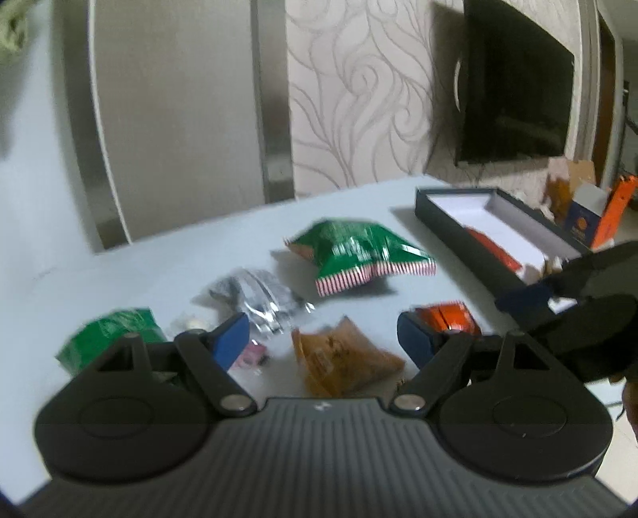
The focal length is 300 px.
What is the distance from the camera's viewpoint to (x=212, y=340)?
0.095m

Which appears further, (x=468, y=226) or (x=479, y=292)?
(x=468, y=226)

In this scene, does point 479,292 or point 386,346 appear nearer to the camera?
point 386,346

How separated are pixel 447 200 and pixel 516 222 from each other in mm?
123

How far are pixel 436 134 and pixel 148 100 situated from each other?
689 mm

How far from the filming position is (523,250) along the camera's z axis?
1.128 feet

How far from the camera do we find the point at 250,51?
0.399m

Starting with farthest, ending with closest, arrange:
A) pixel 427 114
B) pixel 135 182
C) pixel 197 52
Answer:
1. pixel 427 114
2. pixel 135 182
3. pixel 197 52

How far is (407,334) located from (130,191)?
485 mm

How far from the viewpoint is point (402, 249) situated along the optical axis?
0.254 meters

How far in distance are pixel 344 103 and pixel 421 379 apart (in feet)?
1.999

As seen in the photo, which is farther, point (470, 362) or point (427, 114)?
point (427, 114)

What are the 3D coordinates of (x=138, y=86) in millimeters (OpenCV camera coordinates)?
(-290, -249, 344)

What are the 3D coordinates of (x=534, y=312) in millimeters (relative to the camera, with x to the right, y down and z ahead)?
(184, 59, 206)

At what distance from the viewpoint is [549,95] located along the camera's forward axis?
2.553 feet

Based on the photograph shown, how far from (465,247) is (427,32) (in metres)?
0.598

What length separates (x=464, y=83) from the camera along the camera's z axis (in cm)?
59.9

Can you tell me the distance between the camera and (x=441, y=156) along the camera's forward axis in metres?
0.769

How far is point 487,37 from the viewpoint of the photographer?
21.12 inches

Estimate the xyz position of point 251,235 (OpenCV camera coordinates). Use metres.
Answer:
(-0.098, -0.014, 0.392)

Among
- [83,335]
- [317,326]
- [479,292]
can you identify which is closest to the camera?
[83,335]

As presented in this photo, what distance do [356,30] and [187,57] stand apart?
13.88 inches

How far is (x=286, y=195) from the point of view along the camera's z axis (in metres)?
0.549
